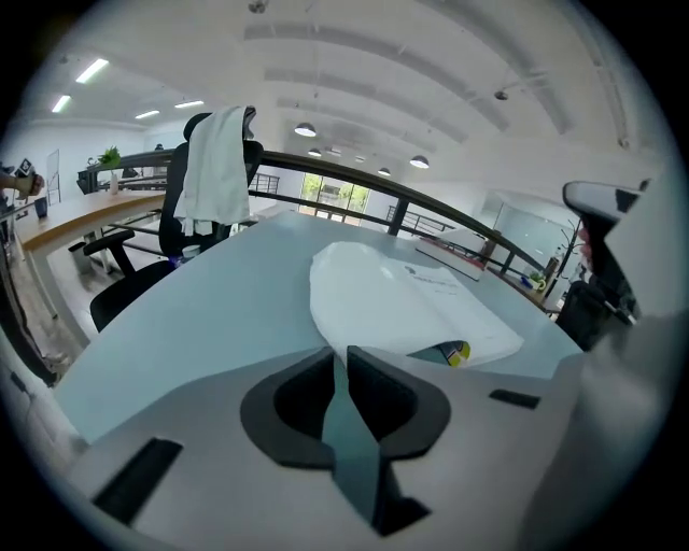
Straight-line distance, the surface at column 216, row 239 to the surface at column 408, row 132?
5.791 metres
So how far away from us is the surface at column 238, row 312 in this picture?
0.152 metres
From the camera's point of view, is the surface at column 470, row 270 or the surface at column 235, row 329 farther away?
The surface at column 470, row 270
